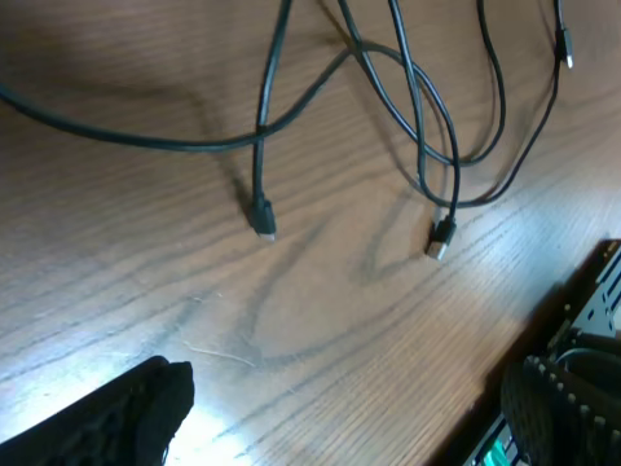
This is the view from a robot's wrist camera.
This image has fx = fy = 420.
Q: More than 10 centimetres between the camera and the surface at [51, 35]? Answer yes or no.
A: yes
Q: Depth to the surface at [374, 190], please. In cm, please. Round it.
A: approximately 28 centimetres
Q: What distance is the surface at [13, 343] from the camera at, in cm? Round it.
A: approximately 18 centimetres
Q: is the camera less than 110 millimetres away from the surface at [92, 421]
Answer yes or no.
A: yes
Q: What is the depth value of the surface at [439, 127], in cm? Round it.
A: approximately 32 centimetres
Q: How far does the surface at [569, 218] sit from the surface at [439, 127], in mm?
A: approximately 229 millimetres
